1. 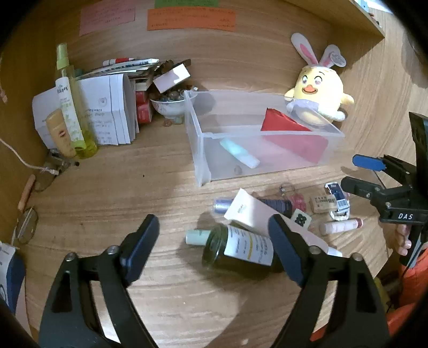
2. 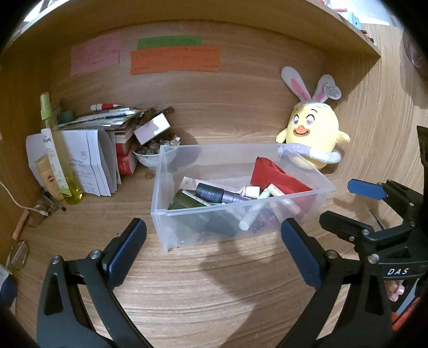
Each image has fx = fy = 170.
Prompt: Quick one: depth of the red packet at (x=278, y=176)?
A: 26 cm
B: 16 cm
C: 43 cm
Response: A

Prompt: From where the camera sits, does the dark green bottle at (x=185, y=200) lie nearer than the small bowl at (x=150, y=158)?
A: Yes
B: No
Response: A

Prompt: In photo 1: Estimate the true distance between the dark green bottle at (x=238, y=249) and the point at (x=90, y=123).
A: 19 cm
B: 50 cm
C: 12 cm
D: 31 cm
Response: D

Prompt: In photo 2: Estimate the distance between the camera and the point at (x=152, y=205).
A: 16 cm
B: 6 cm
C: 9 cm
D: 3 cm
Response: A

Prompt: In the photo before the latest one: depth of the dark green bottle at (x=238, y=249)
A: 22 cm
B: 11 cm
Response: B

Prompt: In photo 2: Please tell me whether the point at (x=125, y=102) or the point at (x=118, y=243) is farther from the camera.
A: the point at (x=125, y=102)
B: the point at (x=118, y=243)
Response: A

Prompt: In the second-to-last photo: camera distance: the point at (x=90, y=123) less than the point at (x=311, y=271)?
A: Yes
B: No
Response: B

